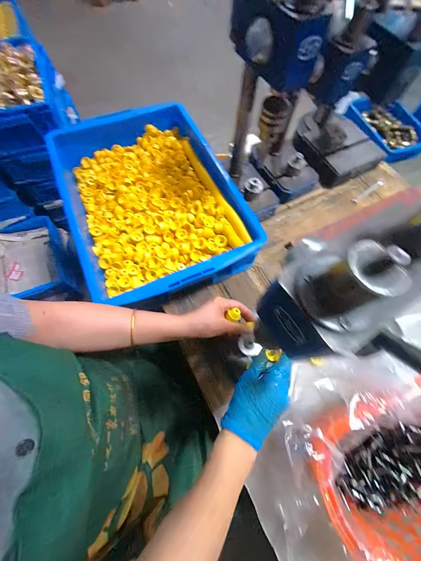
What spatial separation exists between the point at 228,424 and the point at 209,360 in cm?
19.5

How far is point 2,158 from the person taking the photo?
77.3 cm

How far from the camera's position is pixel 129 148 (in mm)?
609

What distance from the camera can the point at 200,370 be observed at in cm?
48.3

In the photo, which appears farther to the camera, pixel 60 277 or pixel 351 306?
pixel 60 277

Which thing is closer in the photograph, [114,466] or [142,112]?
[114,466]

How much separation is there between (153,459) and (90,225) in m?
0.496

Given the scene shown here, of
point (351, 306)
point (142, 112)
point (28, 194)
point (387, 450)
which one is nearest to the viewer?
point (351, 306)

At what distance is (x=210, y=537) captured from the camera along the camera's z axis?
0.251 meters

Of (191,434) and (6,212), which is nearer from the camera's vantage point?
(191,434)

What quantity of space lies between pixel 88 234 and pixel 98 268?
11.1cm

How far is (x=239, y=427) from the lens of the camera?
28.9 cm

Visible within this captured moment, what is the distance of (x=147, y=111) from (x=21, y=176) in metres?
0.603

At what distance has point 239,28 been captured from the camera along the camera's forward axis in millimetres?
368

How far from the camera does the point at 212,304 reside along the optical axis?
1.317ft

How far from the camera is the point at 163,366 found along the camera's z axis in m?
0.479

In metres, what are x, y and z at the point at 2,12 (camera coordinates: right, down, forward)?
(-0.977, -1.259, 1.083)

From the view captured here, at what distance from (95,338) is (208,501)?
0.820ft

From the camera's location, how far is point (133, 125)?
60.5 cm

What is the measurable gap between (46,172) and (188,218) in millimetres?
716

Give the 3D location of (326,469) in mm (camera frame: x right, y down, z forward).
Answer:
(156, 253, 309)

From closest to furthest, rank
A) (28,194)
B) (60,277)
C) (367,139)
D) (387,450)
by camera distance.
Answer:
(387,450), (367,139), (28,194), (60,277)

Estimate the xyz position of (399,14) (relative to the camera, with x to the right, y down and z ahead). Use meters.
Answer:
(0.388, -0.548, 0.475)
